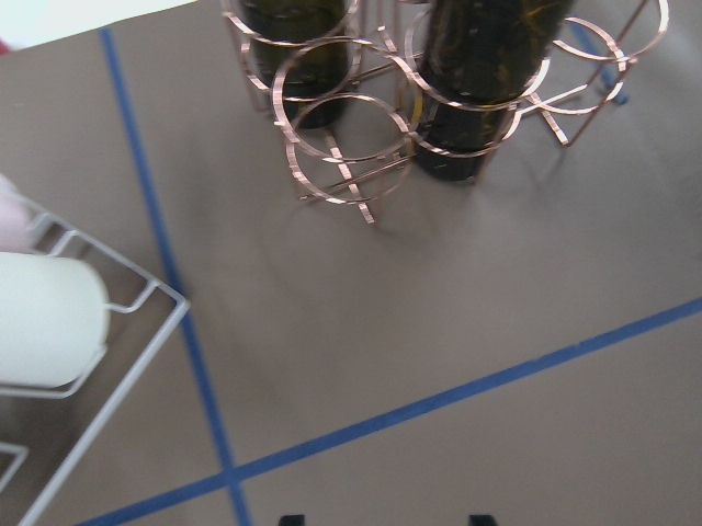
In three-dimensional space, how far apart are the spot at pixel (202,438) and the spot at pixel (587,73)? ~43.6 centimeters
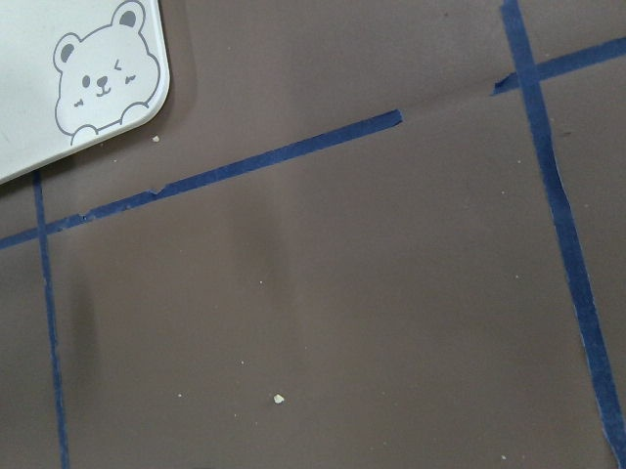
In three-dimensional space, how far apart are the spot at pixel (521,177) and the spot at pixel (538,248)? ~4.1 centimeters
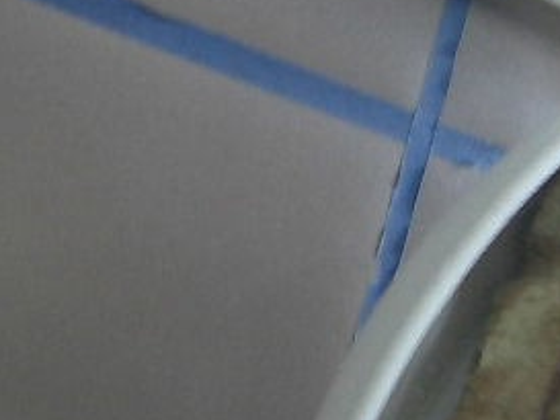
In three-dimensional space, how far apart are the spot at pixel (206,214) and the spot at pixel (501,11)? ~12.1 centimeters
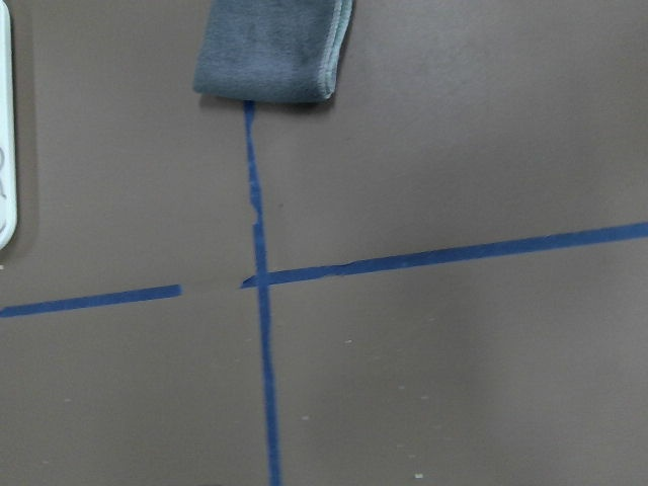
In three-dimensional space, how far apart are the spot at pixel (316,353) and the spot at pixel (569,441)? ~18.3 centimeters
